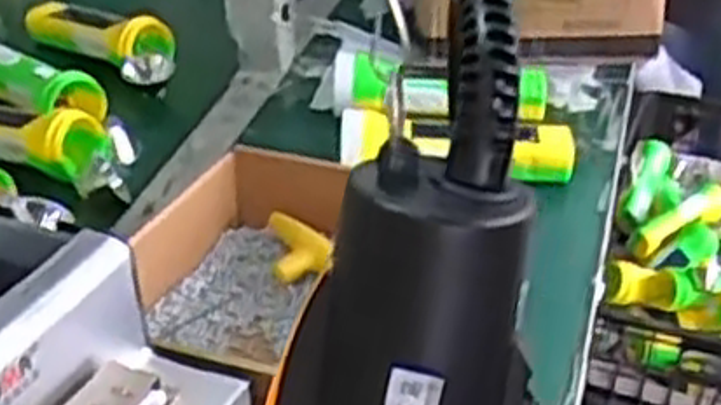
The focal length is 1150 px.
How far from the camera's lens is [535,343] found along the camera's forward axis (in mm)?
753

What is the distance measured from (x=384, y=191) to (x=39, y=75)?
77.1cm

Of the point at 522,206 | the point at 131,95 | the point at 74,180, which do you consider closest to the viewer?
the point at 522,206

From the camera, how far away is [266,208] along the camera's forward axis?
29.59 inches

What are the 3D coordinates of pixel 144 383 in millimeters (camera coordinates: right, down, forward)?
(-95, 79, 504)

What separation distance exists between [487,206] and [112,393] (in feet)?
1.040

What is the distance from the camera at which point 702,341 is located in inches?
47.60

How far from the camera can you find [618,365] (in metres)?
1.275

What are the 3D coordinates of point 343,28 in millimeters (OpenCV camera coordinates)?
(-15, -154, 1047)

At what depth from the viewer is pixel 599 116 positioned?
92.8cm

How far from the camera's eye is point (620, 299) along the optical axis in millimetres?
1366

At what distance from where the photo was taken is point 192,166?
878 millimetres

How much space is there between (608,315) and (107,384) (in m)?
0.840

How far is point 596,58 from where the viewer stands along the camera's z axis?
0.984m

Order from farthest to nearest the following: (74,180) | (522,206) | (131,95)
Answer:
(131,95), (74,180), (522,206)

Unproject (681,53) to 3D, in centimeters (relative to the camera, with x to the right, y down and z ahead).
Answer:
(54.7, -25.2, 197.2)

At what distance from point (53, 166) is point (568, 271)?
382mm

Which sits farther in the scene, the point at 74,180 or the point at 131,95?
the point at 131,95

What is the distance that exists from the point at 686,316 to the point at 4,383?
3.252ft

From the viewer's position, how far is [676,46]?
1.947m

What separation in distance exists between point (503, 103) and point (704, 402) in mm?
1118
